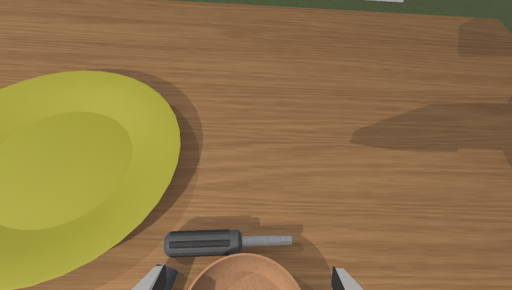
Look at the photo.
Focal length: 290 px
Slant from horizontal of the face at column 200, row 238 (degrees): 9
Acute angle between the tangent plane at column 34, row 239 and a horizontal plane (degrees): 19
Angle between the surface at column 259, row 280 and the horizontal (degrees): 0
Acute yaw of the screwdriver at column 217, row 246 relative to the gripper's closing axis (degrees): 3
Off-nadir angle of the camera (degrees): 37
